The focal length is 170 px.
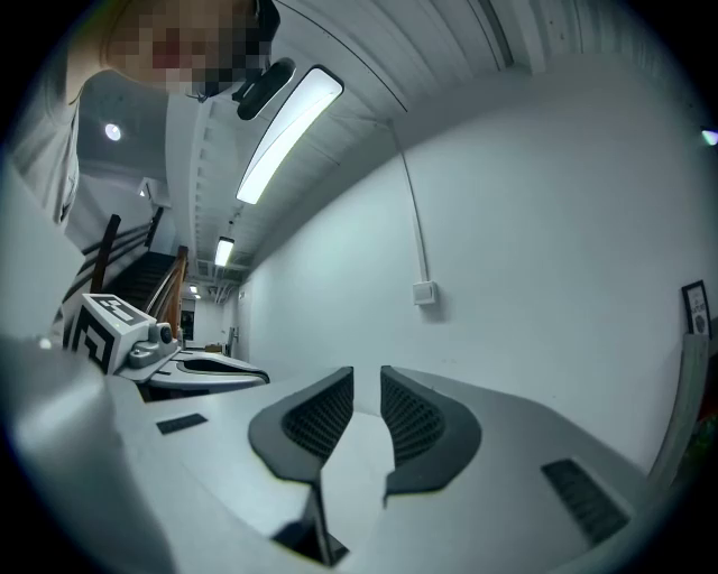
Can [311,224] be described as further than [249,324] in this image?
No

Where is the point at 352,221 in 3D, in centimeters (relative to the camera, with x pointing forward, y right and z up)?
(105.0, -5.4, 40.9)

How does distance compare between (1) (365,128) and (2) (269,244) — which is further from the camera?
(2) (269,244)

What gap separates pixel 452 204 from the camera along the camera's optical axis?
0.625 metres

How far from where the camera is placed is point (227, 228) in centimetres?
207.0

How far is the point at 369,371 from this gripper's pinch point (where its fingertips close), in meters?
0.795

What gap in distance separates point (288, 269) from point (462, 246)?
59.84 inches

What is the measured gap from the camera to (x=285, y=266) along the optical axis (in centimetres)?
170.4

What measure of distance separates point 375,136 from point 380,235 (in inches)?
34.59

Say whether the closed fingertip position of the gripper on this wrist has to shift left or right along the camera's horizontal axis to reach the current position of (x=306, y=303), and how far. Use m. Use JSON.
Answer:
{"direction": "left", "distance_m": 0.419}

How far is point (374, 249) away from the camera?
891mm

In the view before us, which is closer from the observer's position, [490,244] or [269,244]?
[490,244]

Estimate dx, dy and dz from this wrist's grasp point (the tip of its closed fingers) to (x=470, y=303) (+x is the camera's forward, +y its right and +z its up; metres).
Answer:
(0.438, 0.397, -0.012)

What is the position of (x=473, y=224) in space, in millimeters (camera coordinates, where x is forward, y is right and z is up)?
(561, 431, 231)

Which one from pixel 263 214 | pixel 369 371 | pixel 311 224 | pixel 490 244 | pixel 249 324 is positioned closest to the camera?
pixel 490 244

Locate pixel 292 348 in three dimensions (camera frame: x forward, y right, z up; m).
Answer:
(1.380, -0.604, -0.554)

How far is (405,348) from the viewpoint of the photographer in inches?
27.31

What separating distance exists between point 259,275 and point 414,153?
8.259 ft

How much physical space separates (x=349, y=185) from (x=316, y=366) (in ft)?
4.323

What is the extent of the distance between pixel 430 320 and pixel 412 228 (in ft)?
1.376

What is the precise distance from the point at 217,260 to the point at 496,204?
134.80 inches

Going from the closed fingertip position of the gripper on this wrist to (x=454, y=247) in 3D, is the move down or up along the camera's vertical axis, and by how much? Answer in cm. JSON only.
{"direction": "up", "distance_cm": 20.1}

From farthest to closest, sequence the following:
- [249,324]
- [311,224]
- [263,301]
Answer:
1. [249,324]
2. [263,301]
3. [311,224]

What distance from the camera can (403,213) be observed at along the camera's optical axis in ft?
2.603

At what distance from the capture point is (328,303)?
1.103 metres

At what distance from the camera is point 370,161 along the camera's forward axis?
1.018 metres

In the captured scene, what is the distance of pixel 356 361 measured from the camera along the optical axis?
87.2 centimetres
